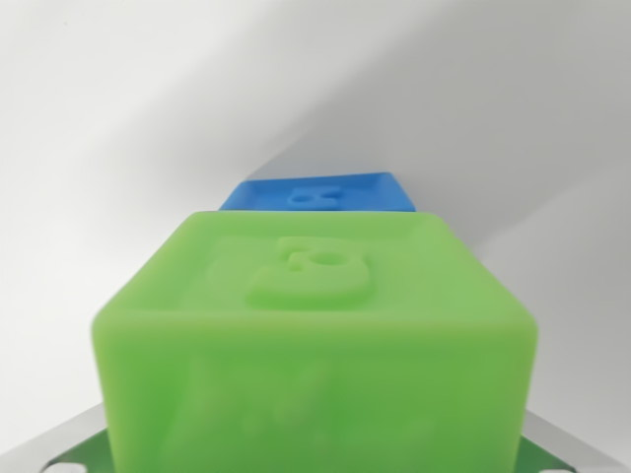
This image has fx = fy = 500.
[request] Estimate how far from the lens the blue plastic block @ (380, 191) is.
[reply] Around 6.1 inches.
